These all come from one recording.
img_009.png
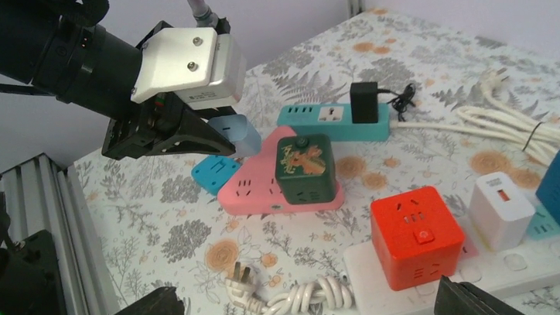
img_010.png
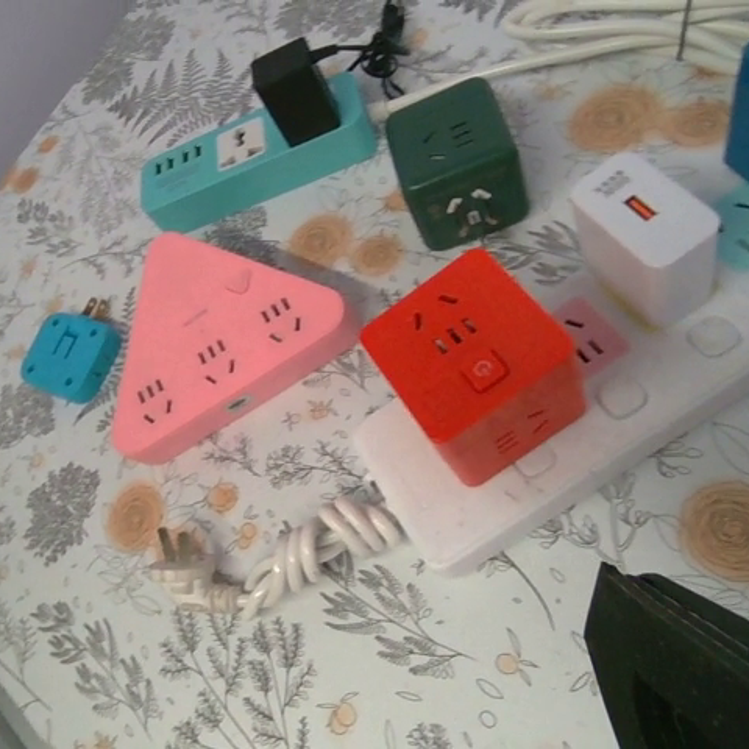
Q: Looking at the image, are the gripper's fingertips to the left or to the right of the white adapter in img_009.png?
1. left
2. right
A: 1. left
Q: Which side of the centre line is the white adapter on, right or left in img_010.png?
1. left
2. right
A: 2. right
